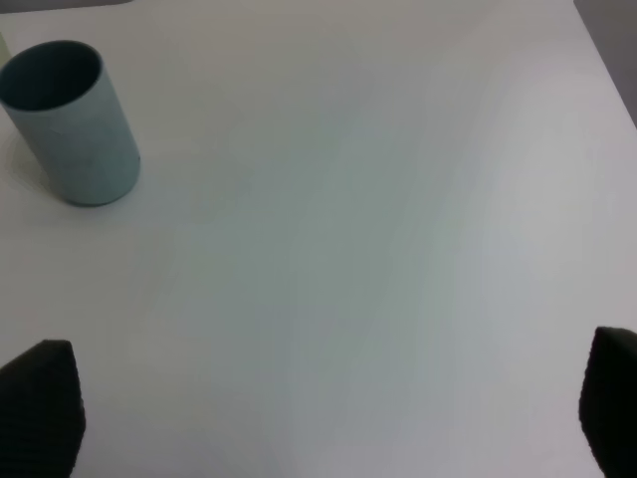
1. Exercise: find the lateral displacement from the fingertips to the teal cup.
185 millimetres to the left
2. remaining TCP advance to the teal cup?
336 millimetres
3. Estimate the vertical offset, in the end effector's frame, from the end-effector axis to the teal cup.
6 millimetres up
